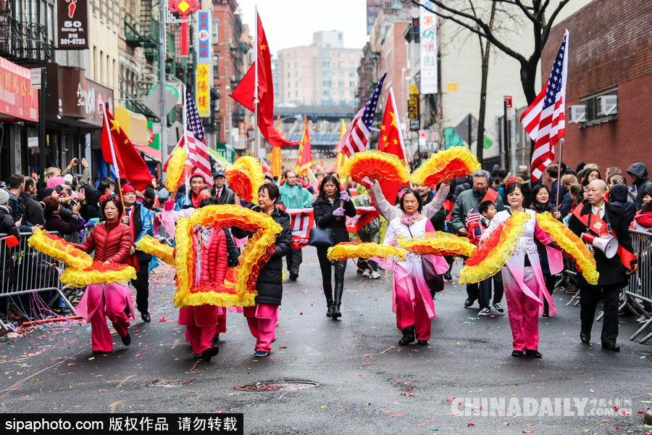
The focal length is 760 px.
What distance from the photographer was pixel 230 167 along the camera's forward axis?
8.90 metres

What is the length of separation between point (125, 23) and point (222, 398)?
32.4 metres

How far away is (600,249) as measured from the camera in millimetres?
8242

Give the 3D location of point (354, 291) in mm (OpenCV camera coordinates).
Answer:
(493, 1268, 13102)

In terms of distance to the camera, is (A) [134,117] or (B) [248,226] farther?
(A) [134,117]

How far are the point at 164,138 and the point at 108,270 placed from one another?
1808 cm

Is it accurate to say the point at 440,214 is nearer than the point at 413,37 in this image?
Yes

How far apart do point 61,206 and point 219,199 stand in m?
2.55

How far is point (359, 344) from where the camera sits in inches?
341

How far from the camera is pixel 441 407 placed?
597 centimetres

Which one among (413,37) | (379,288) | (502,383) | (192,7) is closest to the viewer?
(502,383)

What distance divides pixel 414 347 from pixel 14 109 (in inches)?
460

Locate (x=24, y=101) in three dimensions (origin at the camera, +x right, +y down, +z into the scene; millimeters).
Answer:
(-6845, -2644, 17281)

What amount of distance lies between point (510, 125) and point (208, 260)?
24597mm

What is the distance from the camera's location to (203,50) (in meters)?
51.5

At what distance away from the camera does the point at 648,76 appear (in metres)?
18.9

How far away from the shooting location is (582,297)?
8930 millimetres

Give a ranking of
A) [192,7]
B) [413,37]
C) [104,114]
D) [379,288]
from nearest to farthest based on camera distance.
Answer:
1. [104,114]
2. [379,288]
3. [192,7]
4. [413,37]

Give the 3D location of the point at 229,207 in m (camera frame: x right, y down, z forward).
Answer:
(-0.96, -0.10, 7.57)

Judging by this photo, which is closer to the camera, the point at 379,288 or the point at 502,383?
the point at 502,383

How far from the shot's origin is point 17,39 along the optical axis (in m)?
19.6

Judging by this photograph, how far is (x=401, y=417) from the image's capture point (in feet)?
18.7

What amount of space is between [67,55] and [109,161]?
16185 millimetres
